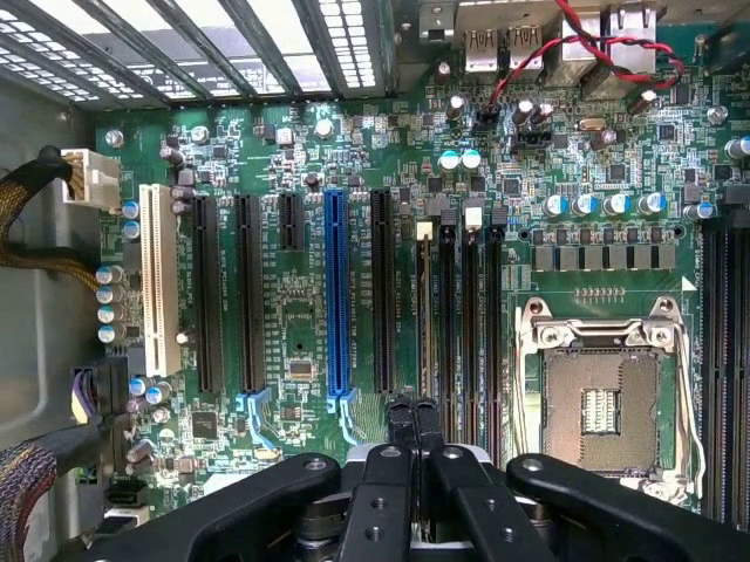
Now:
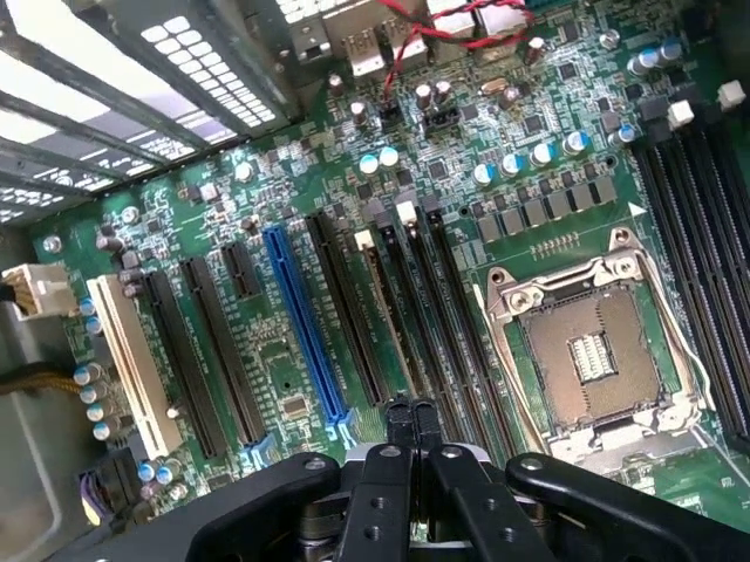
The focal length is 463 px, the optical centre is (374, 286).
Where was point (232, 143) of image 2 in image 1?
[322, 97]
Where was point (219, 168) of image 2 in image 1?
[301, 116]
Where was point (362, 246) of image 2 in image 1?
[423, 236]
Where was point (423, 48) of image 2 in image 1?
[540, 65]
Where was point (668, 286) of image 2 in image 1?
[694, 367]
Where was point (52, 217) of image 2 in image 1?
[122, 111]
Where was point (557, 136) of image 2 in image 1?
[636, 191]
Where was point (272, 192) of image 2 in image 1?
[345, 157]
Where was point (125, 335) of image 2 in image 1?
[160, 249]
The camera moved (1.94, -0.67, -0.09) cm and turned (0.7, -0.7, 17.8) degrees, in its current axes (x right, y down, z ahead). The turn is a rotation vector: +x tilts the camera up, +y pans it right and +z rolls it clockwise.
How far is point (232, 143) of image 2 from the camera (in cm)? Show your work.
Match in image 1: (322, 97)
Lens distortion: small
Corrected for the turn = (322, 97) rotated by (-0.7, 0.7, -17.8) degrees = (274, 128)
Parallax in x = 274 − 232 = 42 px
Pixels from centre = 274 − 374 = -100 px
Depth = (focal length × move right − pixels from centre × move ahead) ÷ parallax = (463 × 1.94 − (-100) × (-0.09)) ÷ 42 = (898.22 − 9) ÷ 42 = 889.22 ÷ 42 = 21.2 cm
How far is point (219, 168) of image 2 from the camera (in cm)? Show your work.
Match in image 1: (301, 116)
Lens distortion: small
Corrected for the turn = (301, 116) rotated by (-0.7, 0.7, -17.8) degrees = (260, 152)
Parallax in x = 260 − 219 = 41 px
Pixels from centre = 260 − 374 = -114 px
Depth = (focal length × move right − pixels from centre × move ahead) ÷ parallax = (463 × 1.94 − (-114) × (-0.09)) ÷ 41 = (898.22 − 10.26) ÷ 41 = 887.96 ÷ 41 = 21.7 cm
